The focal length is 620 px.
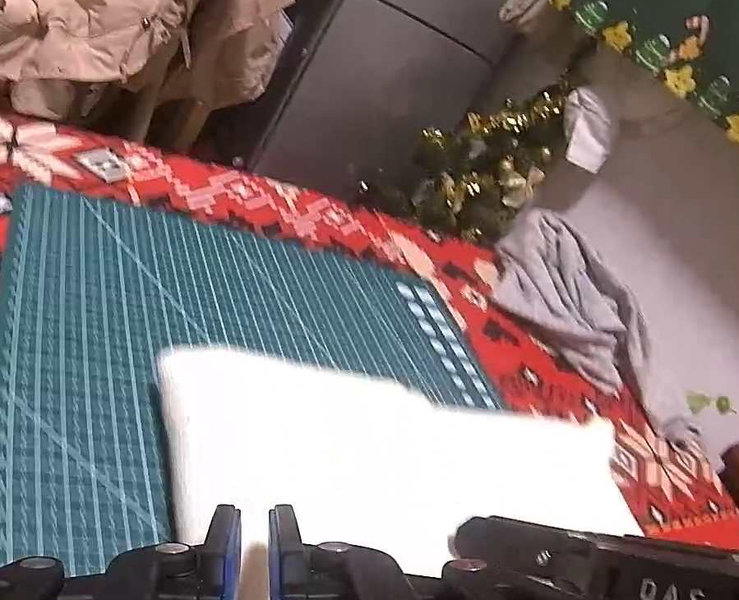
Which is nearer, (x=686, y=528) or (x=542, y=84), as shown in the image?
(x=686, y=528)

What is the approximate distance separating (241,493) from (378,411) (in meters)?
0.081

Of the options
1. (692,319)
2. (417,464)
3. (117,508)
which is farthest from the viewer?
(692,319)

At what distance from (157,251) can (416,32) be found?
1.399 meters

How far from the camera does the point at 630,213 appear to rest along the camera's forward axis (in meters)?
1.339

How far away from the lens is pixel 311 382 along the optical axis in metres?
0.241

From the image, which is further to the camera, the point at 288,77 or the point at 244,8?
the point at 288,77

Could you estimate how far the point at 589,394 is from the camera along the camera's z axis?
1.606 ft

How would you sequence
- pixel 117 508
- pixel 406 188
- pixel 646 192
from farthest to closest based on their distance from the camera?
pixel 406 188 → pixel 646 192 → pixel 117 508

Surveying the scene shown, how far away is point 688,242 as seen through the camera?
3.931 ft

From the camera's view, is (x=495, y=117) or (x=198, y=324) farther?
(x=495, y=117)

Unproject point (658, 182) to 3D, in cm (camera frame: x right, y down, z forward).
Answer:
(66.5, -28.1, 127.5)

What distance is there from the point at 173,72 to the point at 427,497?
0.960m

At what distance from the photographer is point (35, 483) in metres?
0.175

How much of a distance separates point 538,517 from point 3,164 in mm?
355

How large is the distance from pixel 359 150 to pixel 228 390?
5.099ft

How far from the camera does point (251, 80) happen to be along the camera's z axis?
1.114 metres

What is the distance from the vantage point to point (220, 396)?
0.212m

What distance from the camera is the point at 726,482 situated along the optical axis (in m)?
0.703

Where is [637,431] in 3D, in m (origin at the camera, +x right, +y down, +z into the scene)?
(0.238, 0.105, 0.490)

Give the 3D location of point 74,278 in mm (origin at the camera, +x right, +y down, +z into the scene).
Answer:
(-138, -13, 265)

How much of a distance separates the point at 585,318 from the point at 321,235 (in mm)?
262

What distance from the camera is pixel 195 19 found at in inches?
36.02
